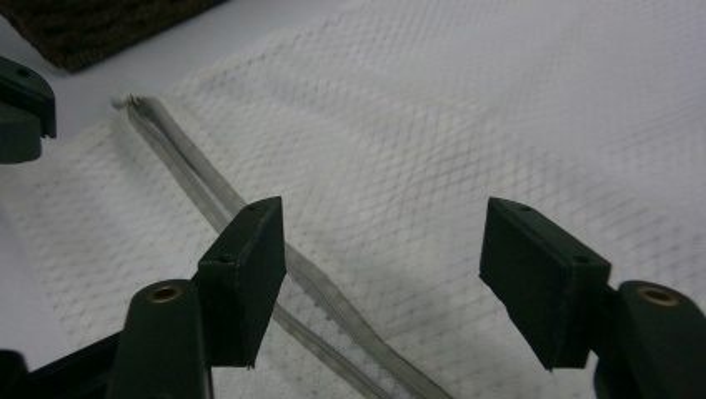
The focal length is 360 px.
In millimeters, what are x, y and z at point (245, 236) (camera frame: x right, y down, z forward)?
(-23, 8, 79)

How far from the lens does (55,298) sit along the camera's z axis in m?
0.137

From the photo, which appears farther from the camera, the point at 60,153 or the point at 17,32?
the point at 17,32

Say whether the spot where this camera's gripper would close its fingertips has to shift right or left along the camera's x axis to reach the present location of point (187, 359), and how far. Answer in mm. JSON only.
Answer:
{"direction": "left", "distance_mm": 32}

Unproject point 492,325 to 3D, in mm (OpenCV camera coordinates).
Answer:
(51, 46, 131)

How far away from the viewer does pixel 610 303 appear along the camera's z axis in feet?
0.221

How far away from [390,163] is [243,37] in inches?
5.34

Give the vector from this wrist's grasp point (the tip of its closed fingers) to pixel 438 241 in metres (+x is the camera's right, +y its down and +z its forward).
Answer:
(0.027, 0.011, 0.038)

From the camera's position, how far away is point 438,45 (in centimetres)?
22.2

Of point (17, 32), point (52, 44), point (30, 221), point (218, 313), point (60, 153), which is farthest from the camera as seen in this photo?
point (17, 32)

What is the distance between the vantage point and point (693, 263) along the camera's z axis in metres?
0.143

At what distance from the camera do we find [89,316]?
0.134 m

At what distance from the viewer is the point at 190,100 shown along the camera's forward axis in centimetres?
19.9

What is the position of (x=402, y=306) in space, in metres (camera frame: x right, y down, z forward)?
(0.019, 0.040, 0.136)

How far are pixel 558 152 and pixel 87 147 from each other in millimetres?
232

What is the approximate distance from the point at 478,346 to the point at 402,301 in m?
0.031

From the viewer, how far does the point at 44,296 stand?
0.137 metres

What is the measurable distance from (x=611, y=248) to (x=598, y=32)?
0.158 m

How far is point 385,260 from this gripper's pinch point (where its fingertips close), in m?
0.039

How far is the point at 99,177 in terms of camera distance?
16.9 centimetres

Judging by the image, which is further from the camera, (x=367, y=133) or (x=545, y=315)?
(x=367, y=133)

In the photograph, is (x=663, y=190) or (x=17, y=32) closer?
(x=663, y=190)

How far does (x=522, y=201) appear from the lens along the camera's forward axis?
0.160 m

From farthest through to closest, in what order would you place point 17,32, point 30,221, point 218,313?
point 17,32
point 30,221
point 218,313

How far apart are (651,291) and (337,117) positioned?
0.152m

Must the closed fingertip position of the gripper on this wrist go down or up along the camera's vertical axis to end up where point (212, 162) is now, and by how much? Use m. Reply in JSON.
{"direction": "up", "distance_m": 0.024}

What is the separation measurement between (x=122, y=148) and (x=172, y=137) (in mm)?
24
